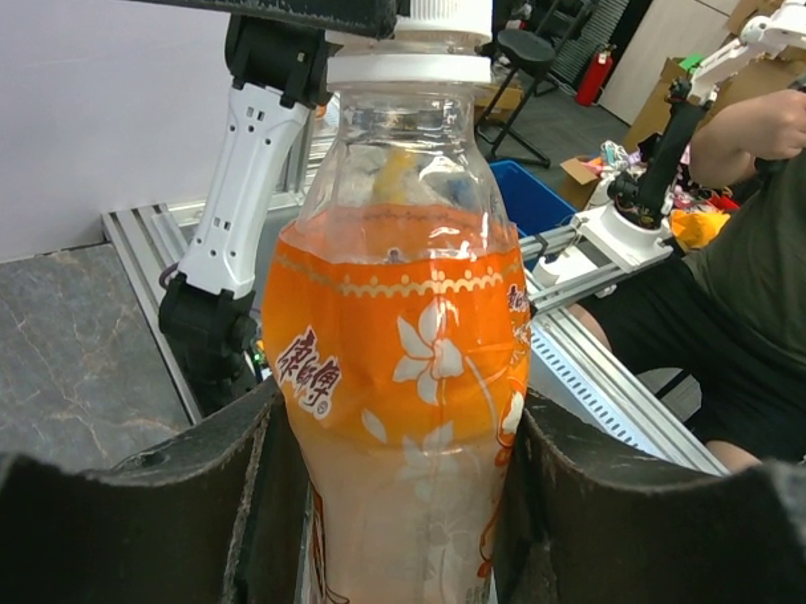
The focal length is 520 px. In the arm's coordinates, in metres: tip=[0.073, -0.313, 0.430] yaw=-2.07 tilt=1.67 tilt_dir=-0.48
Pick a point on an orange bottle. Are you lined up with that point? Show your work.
Orange bottle: pixel (396, 312)
Spot straight below the gripper: (396, 352)
Offset right in the picture ≈ -0.012 m
Offset up in the picture ≈ -0.037 m (measured in the arm's xy plane; from this camera angle, the point appears above the landing spot)
Picture right, in the arm's axes = (cos(yaw), sin(yaw)) = (cos(-2.07), sin(-2.07)) = (-0.479, -0.878)
Picture up, in the arm's axes = (-sin(yaw), cos(yaw)) = (0.878, -0.479)
Move = offset right × picture right + offset up × picture up = -0.012 × (-0.479, -0.878) + (-0.037) × (0.878, -0.479) = (-0.027, 0.028) m
Target = tip + move = (0.073, -0.313) + (-0.027, 0.028) = (0.046, -0.285) m
Length of the move = √((-0.027)² + 0.028²) = 0.039 m
Lined up (within 0.02 m)? 0.039 ≥ 0.02, so no
